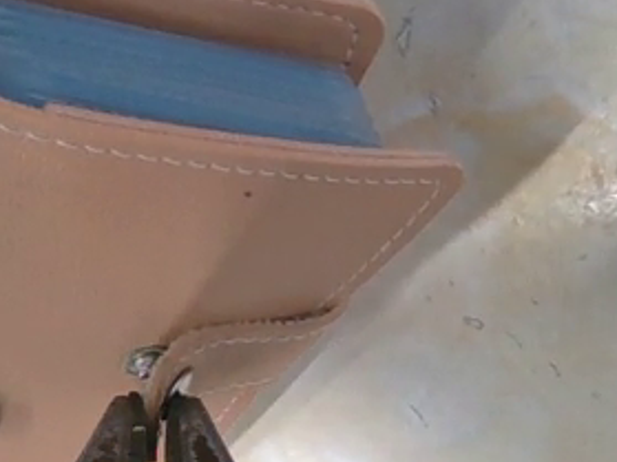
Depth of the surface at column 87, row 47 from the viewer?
approximately 10 centimeters
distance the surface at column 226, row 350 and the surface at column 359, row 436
approximately 5 centimeters
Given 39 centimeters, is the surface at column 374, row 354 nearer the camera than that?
yep
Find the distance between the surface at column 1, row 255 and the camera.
approximately 11 centimeters
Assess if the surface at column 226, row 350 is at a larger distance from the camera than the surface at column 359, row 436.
nope
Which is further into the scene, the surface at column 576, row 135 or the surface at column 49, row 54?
the surface at column 576, row 135
